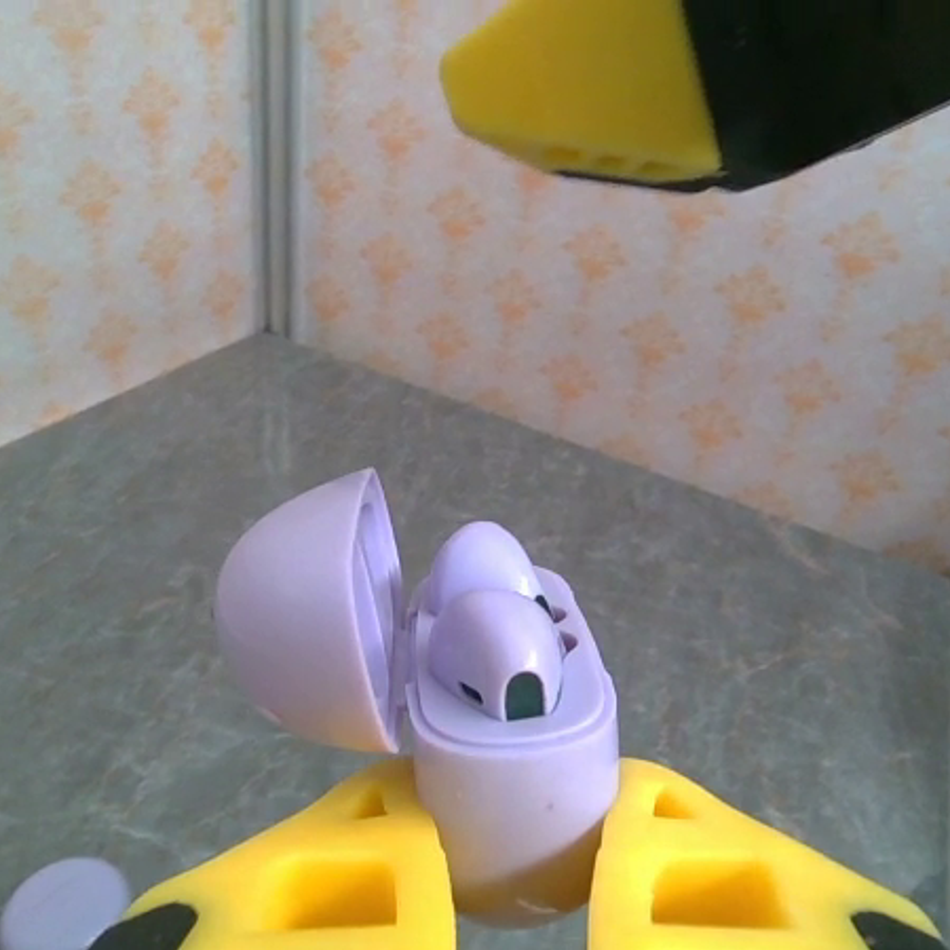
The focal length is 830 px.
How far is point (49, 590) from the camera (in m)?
0.517
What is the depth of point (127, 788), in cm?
41.2
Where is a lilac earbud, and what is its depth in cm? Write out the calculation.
Pixel: (492, 653)
Endpoints: (427, 654), (562, 654)
Span in pixels = 562 - 427 = 135 px
Physical span: about 1.3 cm
Distance from the camera = focal length * physical span / span in pixels = 830 * 1.3 / 135 = 8.0 cm
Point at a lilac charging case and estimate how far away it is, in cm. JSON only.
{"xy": [324, 642], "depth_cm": 7.1}
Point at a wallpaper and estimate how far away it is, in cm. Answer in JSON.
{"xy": [47, 163], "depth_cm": 62.2}
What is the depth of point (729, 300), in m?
0.707
